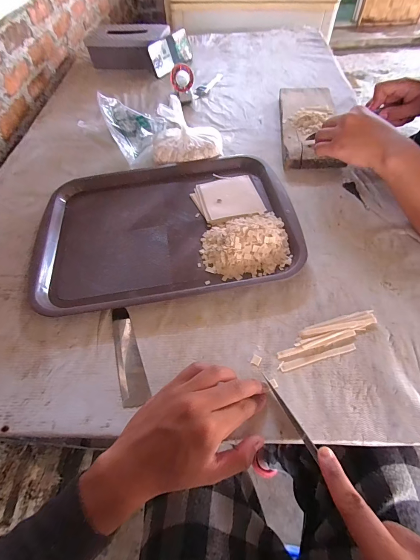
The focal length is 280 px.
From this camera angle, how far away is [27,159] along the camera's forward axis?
624mm

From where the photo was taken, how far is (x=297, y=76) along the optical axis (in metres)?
0.784

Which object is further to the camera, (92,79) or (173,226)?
(92,79)

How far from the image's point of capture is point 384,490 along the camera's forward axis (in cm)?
36.0

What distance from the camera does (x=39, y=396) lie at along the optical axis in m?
0.339

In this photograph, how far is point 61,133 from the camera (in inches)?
26.65

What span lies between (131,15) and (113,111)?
1.796 meters

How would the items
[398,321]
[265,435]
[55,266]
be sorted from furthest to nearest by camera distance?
1. [55,266]
2. [398,321]
3. [265,435]

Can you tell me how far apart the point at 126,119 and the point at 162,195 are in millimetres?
181

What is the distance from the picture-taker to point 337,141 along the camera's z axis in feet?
1.548

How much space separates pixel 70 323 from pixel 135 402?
15.3cm

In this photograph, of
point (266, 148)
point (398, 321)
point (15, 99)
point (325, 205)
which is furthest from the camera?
point (15, 99)

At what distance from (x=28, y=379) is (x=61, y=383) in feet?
0.151

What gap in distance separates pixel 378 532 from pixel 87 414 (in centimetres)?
29.3

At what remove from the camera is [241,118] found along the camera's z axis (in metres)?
0.677

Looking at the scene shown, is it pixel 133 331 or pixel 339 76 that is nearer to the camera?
pixel 133 331

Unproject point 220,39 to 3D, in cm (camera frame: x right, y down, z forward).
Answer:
(3.6, -83.5, 96.7)

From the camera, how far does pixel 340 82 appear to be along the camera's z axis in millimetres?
745

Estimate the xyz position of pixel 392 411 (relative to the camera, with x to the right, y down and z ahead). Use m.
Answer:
(0.200, 0.145, 0.306)

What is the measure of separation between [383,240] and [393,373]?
0.217m

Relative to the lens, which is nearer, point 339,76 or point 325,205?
point 325,205

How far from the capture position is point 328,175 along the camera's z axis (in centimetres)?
54.2

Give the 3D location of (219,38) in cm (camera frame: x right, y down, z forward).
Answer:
(3.3, -84.0, 97.1)
